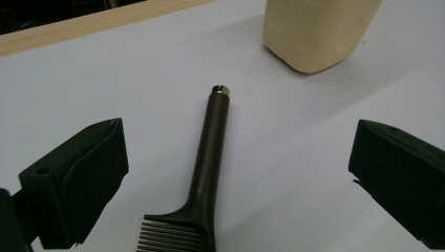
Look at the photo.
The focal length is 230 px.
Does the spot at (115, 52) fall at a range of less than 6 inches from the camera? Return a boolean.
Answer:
false
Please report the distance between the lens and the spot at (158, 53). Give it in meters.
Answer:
0.258
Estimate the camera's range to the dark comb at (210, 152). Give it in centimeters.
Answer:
16.4
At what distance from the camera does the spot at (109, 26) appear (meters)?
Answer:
0.331
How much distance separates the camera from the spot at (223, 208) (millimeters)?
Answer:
155
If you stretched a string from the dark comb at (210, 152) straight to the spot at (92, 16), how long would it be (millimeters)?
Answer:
327
